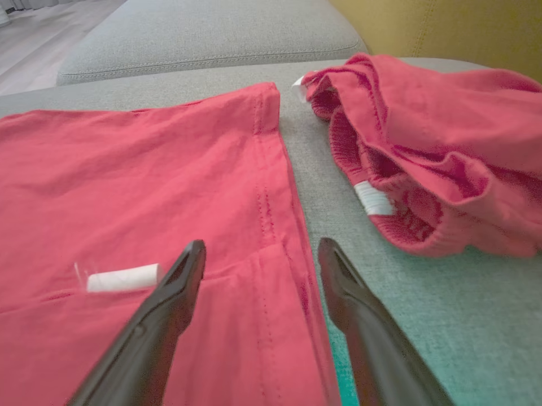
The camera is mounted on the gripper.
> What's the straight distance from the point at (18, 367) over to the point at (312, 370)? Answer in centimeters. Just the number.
10.2
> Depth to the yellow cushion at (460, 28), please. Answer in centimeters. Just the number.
41.2
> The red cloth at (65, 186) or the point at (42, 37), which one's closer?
red cloth at (65, 186)
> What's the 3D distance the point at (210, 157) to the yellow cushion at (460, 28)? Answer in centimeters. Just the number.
44.8
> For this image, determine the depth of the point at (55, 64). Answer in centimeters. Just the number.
149.3
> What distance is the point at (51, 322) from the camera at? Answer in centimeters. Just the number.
9.5
